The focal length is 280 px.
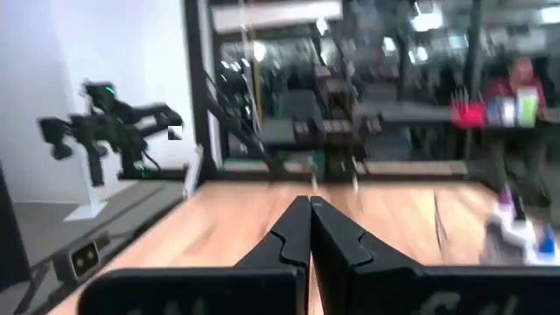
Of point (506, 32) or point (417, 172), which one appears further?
point (506, 32)

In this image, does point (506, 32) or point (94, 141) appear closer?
point (94, 141)

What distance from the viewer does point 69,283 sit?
0.381 meters

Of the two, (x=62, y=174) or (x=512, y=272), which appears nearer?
(x=512, y=272)

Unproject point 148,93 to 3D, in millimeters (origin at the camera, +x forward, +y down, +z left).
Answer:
(2392, -549, 1166)

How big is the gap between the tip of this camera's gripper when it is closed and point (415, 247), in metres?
0.424

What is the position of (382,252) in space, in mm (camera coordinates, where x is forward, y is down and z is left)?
(63, 21, -22)

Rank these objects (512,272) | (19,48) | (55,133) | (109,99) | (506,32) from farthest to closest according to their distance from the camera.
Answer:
(506,32) > (19,48) > (109,99) > (55,133) > (512,272)

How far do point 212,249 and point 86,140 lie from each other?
0.546 meters

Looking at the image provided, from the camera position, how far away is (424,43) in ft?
9.698

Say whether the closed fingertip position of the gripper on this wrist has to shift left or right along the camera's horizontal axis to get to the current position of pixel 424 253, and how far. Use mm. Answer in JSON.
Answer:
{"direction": "right", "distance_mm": 209}

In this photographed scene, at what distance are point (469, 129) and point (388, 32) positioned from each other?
4.418 feet

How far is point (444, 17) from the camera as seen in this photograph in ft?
9.415

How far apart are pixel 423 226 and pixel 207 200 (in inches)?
18.43

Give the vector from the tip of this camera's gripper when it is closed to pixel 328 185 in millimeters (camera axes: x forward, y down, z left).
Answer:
(639, 56, -103)

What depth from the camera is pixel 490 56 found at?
2.829m

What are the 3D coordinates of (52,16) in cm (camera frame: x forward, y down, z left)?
(195.0, -98.6, 162.7)

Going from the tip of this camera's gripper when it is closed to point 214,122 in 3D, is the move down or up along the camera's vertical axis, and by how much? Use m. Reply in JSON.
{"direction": "up", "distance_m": 0.119}

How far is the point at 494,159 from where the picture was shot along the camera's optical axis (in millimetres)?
2602

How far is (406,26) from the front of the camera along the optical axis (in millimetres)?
2932

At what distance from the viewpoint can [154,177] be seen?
85.2 cm

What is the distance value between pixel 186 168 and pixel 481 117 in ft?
7.615

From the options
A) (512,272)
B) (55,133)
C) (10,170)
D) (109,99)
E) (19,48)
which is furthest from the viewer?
(10,170)

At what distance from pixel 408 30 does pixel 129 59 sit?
269.2cm

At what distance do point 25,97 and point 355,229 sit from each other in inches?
110.48

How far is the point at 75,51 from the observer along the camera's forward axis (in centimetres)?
208.9

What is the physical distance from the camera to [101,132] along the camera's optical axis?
0.783 m
